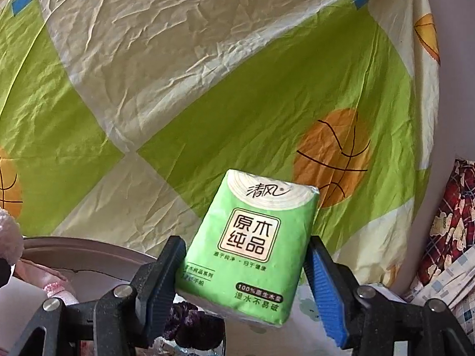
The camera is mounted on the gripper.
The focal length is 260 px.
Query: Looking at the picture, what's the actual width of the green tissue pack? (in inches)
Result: 1.8
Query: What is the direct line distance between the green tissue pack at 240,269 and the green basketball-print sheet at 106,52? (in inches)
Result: 12.5
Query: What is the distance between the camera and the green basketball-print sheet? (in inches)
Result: 10.7
